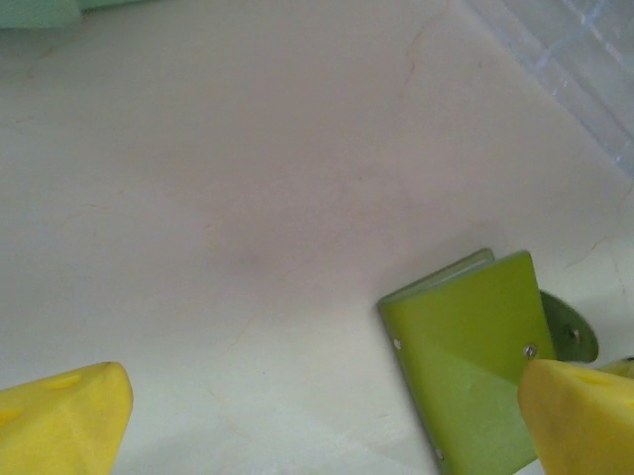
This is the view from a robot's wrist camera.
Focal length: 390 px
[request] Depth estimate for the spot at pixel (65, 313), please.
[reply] 0.171 meters
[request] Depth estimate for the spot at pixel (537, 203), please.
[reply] 0.231 meters
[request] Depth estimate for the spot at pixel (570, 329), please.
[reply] 0.201 meters
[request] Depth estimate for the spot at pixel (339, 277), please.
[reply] 0.200 meters
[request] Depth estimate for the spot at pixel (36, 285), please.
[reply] 0.169 meters
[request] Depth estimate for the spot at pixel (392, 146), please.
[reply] 0.213 meters
